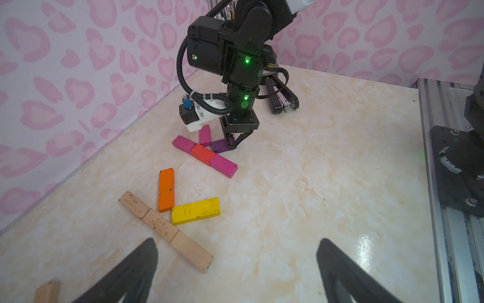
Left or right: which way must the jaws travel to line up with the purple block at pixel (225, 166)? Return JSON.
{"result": "left"}

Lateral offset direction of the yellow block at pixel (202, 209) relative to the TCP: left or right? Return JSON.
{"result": "left"}

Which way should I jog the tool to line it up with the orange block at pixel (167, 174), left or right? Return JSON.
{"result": "left"}

